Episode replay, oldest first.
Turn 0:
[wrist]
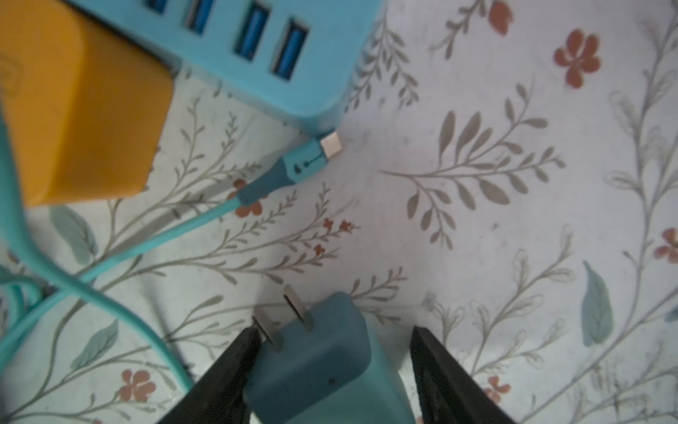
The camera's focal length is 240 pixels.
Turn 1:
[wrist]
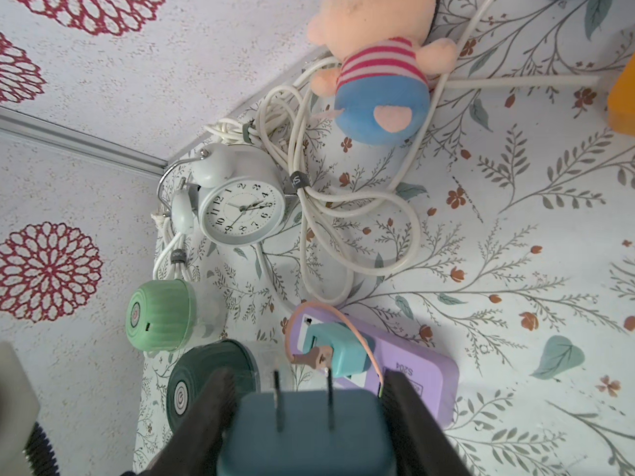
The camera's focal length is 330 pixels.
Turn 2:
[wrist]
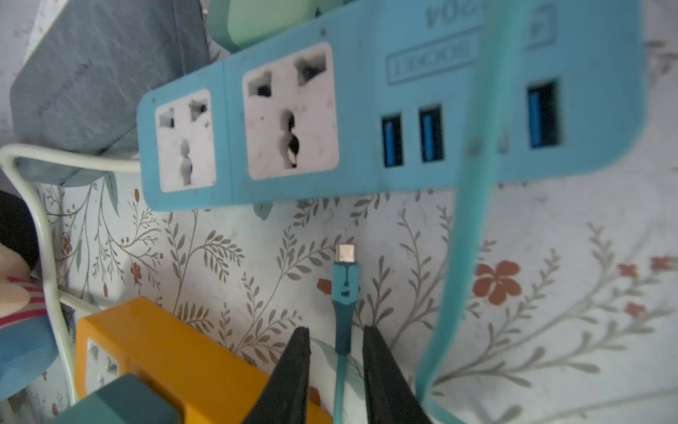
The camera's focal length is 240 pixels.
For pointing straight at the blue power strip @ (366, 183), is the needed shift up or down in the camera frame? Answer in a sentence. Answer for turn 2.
Move up in the image.
